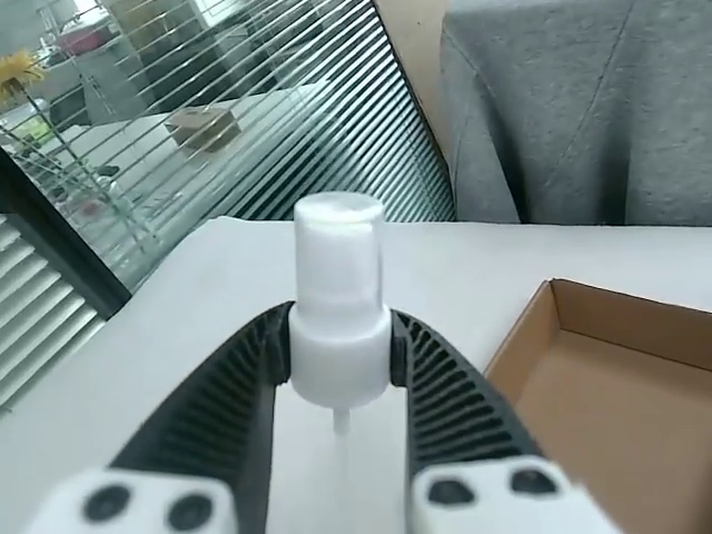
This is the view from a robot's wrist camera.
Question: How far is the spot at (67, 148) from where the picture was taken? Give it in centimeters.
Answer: About 67.7 cm from the camera.

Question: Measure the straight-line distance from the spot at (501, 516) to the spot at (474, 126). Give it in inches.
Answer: I'd say 22.7 in.

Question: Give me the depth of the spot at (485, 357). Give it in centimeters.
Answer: About 43.1 cm.

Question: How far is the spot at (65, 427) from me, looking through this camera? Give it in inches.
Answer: It's about 22.9 in away.

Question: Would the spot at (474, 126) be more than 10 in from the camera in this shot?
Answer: yes

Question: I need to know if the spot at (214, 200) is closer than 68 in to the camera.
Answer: yes

